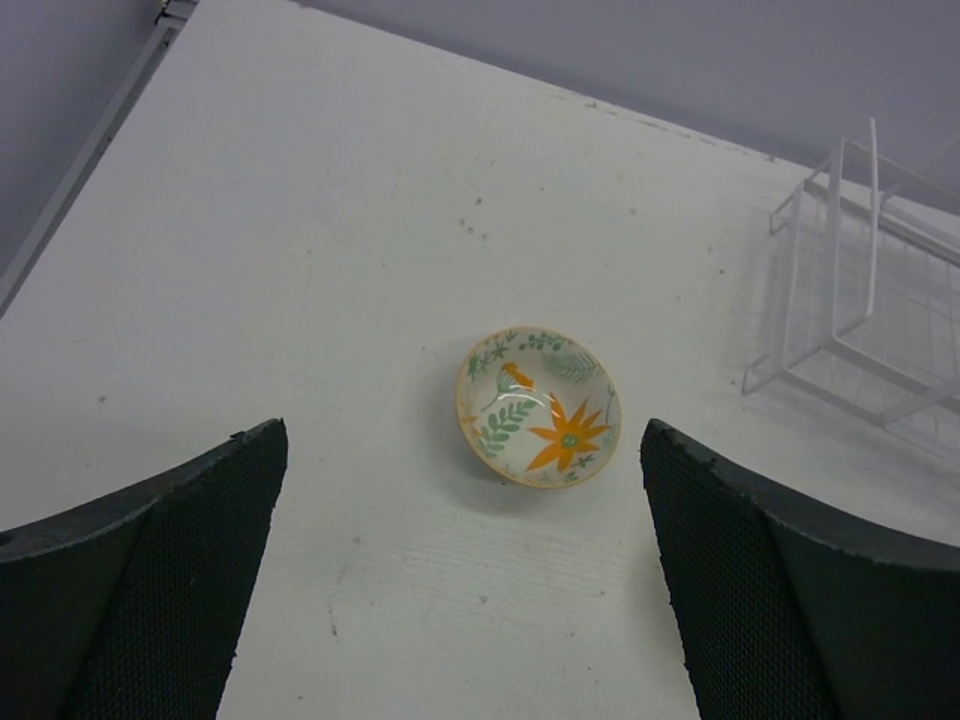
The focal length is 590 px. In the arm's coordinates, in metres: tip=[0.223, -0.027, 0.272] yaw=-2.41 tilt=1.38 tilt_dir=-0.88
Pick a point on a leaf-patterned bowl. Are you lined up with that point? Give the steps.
Leaf-patterned bowl: at (537, 404)
Where the gripper would land, going straight down: (371, 608)
Offset right in the picture ~ 0.112 m
Offset up in the picture ~ 0.151 m
Picture right, in the arm's axes = (cos(yaw), sin(yaw)) = (cos(-2.41), sin(-2.41)) = (-0.744, -0.668)
Picture up, in the arm's axes = (-sin(yaw), cos(yaw)) = (0.668, -0.744)
Move = offset right * picture right + offset up * picture up = 0.112 * (-0.744, -0.668) + 0.151 * (0.668, -0.744) = (0.018, -0.187) m
Goal = tip + move = (0.223, -0.027) + (0.018, -0.187) = (0.241, -0.214) m
Distance to move = sqrt(0.018**2 + (-0.187)**2) = 0.188 m
Lined up (within 0.02 m)? 0.188 >= 0.02, so no
